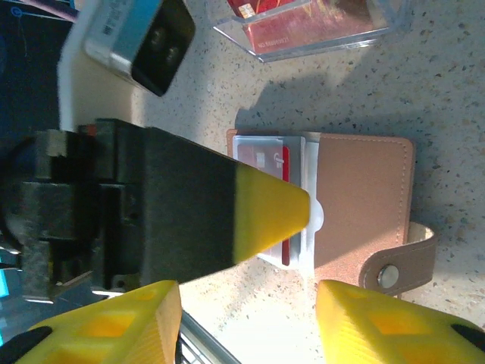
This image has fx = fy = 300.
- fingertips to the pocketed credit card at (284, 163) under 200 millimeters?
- yes
